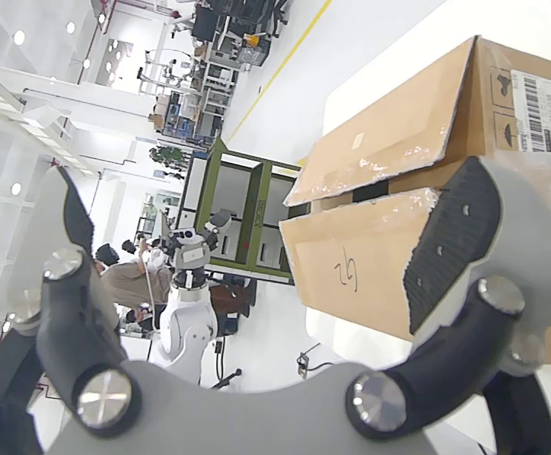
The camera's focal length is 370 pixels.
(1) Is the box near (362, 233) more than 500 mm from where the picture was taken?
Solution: No
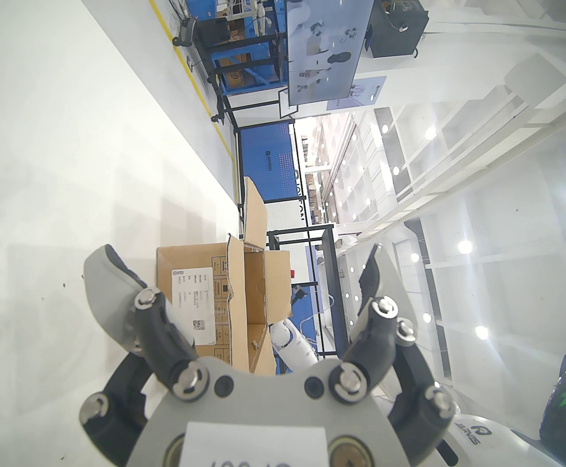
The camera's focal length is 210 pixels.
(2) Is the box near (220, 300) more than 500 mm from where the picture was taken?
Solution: No
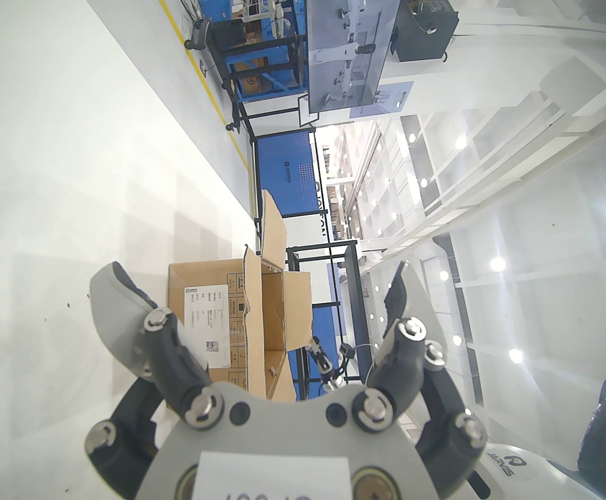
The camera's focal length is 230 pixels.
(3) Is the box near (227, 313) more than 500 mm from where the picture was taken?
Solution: No
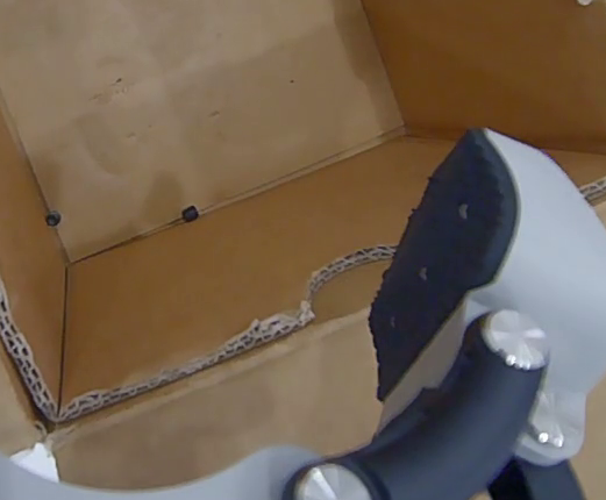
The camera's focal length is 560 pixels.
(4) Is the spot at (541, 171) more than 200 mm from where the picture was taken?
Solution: No
